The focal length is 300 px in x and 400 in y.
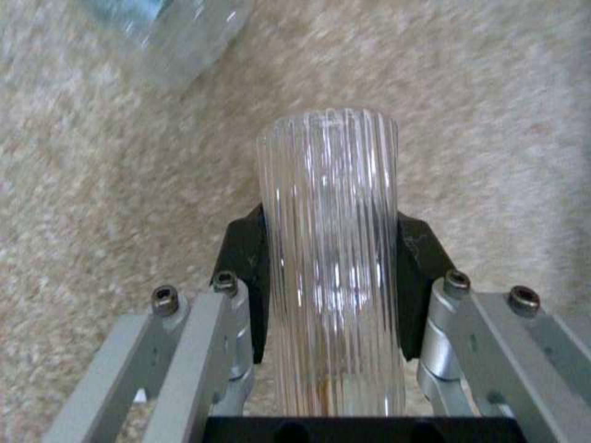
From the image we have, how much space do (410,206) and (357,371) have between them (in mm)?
137

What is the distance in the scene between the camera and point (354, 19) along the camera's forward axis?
19.7cm

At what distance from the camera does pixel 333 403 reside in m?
0.103

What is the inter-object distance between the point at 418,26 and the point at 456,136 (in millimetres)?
66

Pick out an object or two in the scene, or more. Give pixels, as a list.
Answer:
- ribbed clear plastic bottle (332,258)

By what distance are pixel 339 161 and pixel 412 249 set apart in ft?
0.107

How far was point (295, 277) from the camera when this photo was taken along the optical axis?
0.106 meters

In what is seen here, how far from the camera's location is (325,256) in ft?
0.336

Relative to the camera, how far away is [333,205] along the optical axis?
10.3 cm

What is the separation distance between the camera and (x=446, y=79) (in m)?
0.218

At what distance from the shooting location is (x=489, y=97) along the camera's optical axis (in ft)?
0.738

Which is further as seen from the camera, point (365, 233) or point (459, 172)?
point (459, 172)

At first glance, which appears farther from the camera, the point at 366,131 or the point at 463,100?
the point at 463,100

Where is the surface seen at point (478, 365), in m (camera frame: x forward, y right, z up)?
(0.070, 0.043, -0.025)

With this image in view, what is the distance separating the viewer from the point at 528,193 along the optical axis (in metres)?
0.227

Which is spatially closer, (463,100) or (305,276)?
(305,276)

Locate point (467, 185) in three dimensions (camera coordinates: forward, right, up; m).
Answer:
(0.222, 0.127, 0.020)

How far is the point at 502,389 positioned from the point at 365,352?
0.149ft
